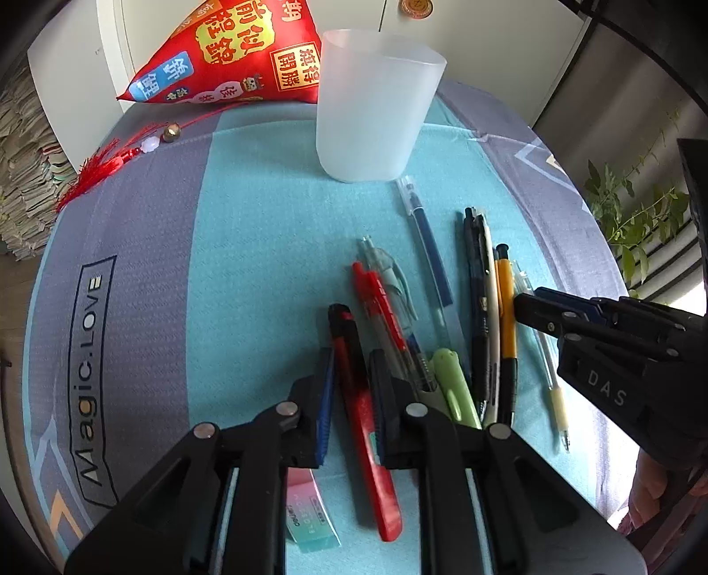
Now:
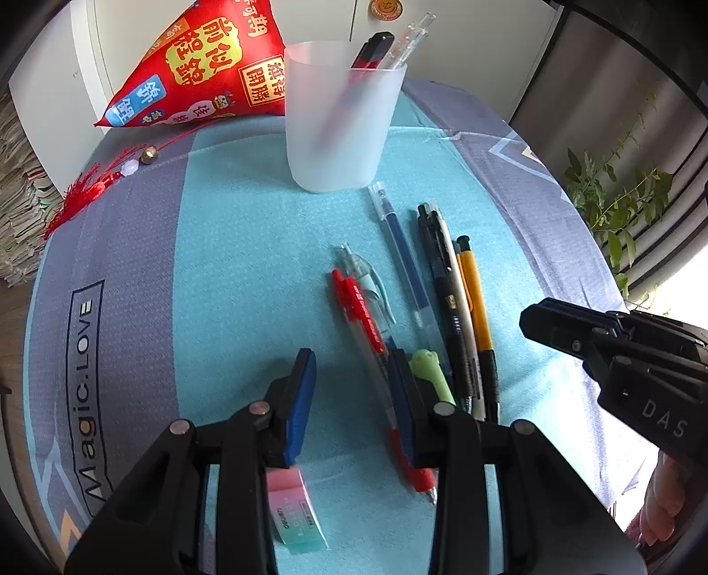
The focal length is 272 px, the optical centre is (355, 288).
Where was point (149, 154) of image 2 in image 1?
[172, 131]
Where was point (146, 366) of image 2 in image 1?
[155, 347]
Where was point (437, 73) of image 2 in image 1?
[463, 75]
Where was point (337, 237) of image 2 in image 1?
[365, 228]
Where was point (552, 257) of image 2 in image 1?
[572, 266]
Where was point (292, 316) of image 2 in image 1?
[315, 305]
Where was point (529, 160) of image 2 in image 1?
[553, 168]
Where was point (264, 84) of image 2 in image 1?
[295, 70]
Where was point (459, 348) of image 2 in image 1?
[484, 351]
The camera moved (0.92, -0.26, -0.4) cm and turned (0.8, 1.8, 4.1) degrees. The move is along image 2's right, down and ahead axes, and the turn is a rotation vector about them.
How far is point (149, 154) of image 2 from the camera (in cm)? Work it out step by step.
Same point in image 1: (172, 131)
Lens distortion: too large to triangulate
Depth by eye ≈ 17.3 cm
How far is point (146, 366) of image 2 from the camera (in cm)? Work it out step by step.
Same point in image 1: (155, 347)
Lens distortion: too large to triangulate
Depth by eye ≈ 11.3 cm
